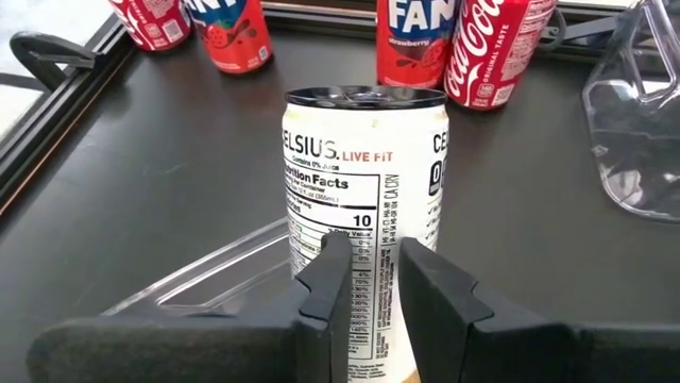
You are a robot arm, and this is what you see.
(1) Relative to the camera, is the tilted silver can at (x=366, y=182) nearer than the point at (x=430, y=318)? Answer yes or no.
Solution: No
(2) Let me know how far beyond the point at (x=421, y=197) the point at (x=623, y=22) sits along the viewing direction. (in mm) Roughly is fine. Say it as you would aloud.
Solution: One hundred eighty-three millimetres
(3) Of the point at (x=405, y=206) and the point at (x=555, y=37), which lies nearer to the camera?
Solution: The point at (x=405, y=206)
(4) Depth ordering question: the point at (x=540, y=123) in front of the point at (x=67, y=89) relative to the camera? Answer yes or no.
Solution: Yes
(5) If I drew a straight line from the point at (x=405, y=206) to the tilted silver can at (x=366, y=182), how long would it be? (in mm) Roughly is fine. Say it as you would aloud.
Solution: Fourteen millimetres
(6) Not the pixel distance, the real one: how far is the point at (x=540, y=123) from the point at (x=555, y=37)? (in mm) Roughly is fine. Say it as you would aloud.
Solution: Ninety-two millimetres
